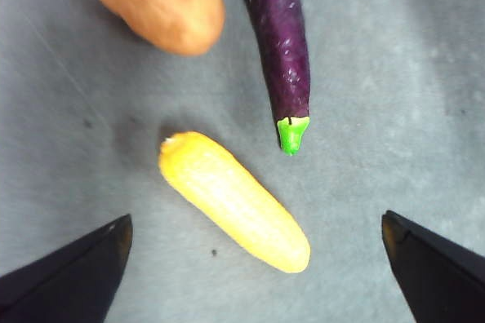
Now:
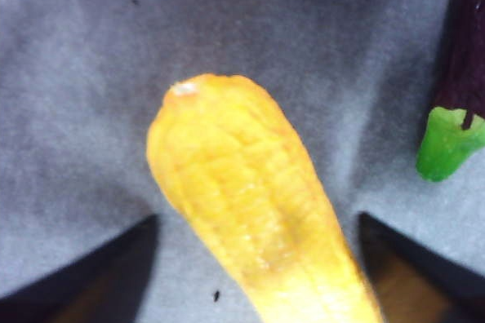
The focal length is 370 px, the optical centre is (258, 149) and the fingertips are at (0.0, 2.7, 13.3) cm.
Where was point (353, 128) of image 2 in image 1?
[248, 143]
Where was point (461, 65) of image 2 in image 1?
[278, 101]
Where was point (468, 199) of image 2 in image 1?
[318, 161]
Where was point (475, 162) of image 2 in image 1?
[311, 142]
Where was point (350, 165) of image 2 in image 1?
[255, 161]
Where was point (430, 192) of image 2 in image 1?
[298, 163]
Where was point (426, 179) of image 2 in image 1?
[292, 157]
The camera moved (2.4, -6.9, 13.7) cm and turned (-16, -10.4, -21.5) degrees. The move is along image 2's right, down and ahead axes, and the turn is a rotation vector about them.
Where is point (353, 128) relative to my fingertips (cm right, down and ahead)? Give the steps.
In image 1: (248, 143)
Lens distortion: small
Corrected for the turn = (248, 143) rotated by (16, 10.4, 21.5) degrees = (339, 47)
Parallax in y = 47 - 128 = -81 px
Pixels from centre = 47 - 149 = -102 px
Depth = (focal length * move down - pixels from centre * move ahead) / parallax = (370 * (-6.9) - (-102) * 13.7) / (-81) = (-2553 - (-1397.4)) / (-81) = -1155.6 / (-81) = 14.3 cm
Right of the camera = (x - centre x) * depth / focal length = (353 - 258) * 14.3 / 370 = 3.7 cm
Down from the camera = (y - centre y) * depth / focal length = (128 - 149) * 14.3 / 370 = -0.8 cm
From the fingertips = (right, down, depth) - fingertips = (3.7, -0.8, 14.3) - (0.0, 2.7, 13.3) = (3.7, -3.5, 1.0) cm
Between the fingers? no
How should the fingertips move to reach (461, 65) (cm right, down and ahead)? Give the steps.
In image 1: (278, 101)
Lens distortion: small
Corrected for the turn = (278, 101) rotated by (16, 10.4, 21.5) degrees = (389, 14)
Parallax in x = 389 - 461 = -72 px
Pixels from centre = 389 - 258 = 131 px
Depth = (focal length * move right - pixels from centre * move ahead) / parallax = (370 * 2.4 - 131 * 13.7) / (-72) = (888 - 1794.7) / (-72) = -906.7 / (-72) = 12.6 cm
Right of the camera = (x - centre x) * depth / focal length = (461 - 258) * 12.6 / 370 = 6.9 cm
Down from the camera = (y - centre y) * depth / focal length = (65 - 149) * 12.6 / 370 = -2.9 cm
From the fingertips = (right, down, depth) - fingertips = (6.9, -2.9, 12.6) - (0.0, 2.7, 13.3) = (6.9, -5.6, -0.7) cm
Between the fingers? no
